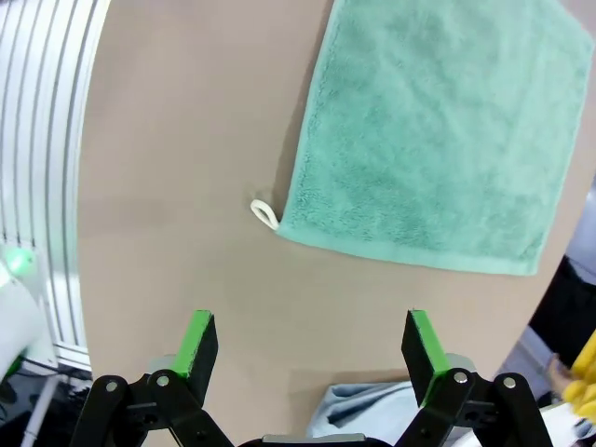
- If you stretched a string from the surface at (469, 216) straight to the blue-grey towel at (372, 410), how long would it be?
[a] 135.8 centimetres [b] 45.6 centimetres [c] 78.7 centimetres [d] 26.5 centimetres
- [d] 26.5 centimetres
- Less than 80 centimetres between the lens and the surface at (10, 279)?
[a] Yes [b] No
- [a] Yes
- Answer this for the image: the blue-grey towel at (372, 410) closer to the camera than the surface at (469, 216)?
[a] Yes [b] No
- [b] No
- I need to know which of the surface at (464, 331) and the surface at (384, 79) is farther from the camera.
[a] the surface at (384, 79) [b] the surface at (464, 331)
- [b] the surface at (464, 331)
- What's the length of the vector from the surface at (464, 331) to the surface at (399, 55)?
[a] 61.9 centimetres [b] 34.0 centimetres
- [b] 34.0 centimetres
